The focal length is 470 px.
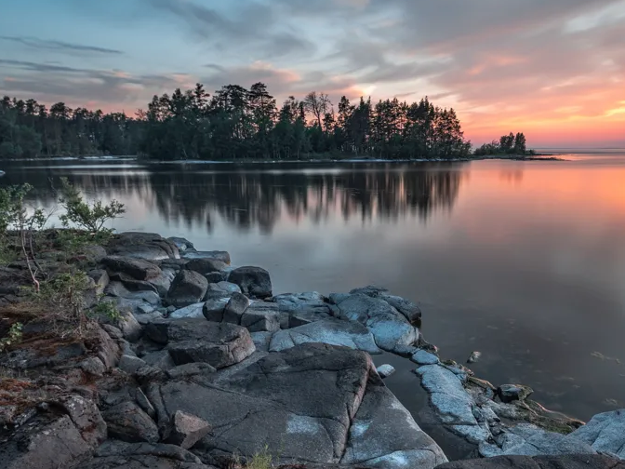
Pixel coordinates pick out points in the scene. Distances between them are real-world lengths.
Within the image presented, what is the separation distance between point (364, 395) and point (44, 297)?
6.68 meters

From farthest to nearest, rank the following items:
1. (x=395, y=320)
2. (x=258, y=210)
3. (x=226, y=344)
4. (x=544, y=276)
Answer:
1. (x=258, y=210)
2. (x=544, y=276)
3. (x=395, y=320)
4. (x=226, y=344)

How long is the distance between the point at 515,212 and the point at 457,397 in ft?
108

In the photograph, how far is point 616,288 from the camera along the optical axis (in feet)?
57.5

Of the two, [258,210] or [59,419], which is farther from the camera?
[258,210]

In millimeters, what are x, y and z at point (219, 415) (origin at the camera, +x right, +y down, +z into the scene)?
(-1380, 2887, 7642)

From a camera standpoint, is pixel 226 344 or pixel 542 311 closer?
pixel 226 344

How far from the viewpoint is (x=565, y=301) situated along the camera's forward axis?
16596 mm

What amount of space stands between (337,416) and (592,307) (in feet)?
41.1

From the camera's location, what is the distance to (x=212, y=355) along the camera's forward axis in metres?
10.3

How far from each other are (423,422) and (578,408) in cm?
404

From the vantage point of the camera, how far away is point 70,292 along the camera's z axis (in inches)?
386

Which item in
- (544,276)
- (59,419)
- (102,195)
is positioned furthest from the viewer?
(102,195)

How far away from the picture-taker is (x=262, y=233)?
34478mm

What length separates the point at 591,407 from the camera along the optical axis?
9826 millimetres

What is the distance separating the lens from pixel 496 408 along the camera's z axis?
377 inches

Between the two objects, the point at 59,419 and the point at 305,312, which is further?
the point at 305,312

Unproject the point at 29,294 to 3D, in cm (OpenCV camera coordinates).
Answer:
(-595, 140, 1155)

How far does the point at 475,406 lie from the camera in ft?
31.1

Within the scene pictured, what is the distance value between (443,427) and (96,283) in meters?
10.9

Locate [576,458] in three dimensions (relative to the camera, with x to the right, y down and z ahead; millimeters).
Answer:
(3429, 2914, 5424)

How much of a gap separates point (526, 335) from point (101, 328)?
1158 centimetres

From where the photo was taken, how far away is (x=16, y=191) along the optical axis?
14052 mm
